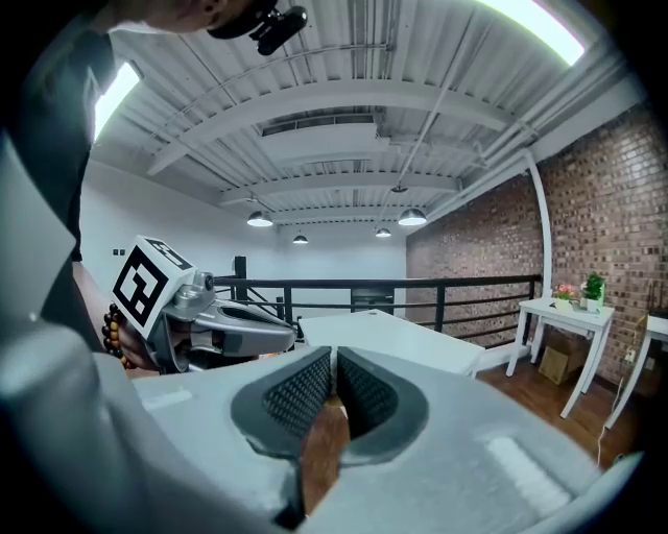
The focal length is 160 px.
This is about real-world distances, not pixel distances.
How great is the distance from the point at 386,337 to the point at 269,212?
18.176 ft

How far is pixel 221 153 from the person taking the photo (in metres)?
2.01

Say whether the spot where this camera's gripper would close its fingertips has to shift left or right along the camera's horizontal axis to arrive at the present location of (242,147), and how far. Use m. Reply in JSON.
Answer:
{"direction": "left", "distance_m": 1.485}

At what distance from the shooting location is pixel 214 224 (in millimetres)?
3264

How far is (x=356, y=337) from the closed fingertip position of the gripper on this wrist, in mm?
712

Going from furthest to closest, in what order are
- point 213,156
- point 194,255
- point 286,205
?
point 286,205 > point 194,255 > point 213,156

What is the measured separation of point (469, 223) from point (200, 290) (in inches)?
158.10

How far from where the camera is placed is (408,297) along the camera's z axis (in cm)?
644.2

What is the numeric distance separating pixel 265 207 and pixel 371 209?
11.119 feet

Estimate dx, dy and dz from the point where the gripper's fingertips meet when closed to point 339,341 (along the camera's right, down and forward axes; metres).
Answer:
(0.033, 0.300, 0.594)

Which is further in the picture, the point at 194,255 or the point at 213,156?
the point at 194,255

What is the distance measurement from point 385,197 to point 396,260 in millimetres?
2698

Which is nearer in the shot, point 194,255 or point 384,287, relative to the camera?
point 384,287

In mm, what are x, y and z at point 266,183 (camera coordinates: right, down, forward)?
(-1543, -1921, 3198)

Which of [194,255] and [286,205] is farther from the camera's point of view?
[286,205]

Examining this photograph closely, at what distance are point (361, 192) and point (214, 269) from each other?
424.1 centimetres

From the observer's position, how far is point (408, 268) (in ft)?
20.16

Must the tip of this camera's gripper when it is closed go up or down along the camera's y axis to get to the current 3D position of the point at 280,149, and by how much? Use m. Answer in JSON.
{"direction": "up", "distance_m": 1.682}

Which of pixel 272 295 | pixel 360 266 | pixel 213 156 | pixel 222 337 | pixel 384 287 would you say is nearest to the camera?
pixel 222 337

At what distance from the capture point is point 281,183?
3161mm

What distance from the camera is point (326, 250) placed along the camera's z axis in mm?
6175

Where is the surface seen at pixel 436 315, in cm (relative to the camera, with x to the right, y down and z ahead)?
(95.1, 45.2, 127.6)

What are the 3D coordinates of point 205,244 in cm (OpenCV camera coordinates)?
(-297.8, -51.4, 302.5)

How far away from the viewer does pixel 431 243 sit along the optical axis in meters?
4.42

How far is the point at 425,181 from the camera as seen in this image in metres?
2.85

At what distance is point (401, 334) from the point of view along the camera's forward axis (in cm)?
74.4

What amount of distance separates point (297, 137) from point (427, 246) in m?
4.80
